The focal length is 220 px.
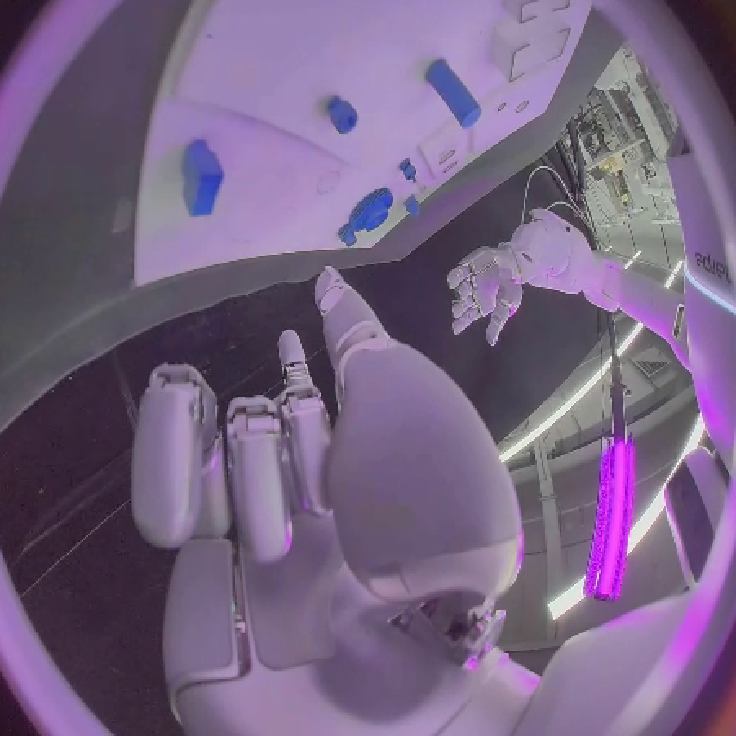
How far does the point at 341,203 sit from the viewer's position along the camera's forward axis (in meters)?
0.213

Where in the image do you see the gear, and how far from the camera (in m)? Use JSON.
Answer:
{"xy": [368, 212], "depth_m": 0.238}

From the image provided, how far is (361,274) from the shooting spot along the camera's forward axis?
3.254 ft

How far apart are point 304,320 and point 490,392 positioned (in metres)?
1.059

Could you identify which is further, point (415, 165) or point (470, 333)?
point (470, 333)

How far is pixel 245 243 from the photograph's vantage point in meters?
0.163

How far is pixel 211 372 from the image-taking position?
0.586 metres

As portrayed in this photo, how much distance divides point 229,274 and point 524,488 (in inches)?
128.44

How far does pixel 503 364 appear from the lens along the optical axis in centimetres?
113.6

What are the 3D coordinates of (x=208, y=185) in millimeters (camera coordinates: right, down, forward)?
(-67, -64, 66)

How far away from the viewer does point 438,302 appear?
102.8 centimetres

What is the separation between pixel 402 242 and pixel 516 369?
1.019m

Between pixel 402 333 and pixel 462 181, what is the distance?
733mm

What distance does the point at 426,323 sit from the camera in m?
1.071

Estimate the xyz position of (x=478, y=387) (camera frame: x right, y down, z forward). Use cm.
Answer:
(63.6, 8.7, 117.1)

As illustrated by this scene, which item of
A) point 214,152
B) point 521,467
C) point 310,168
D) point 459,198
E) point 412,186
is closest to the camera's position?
point 214,152

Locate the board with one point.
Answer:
(294, 66)

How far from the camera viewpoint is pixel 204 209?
0.245 ft

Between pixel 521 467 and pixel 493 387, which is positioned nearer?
pixel 493 387
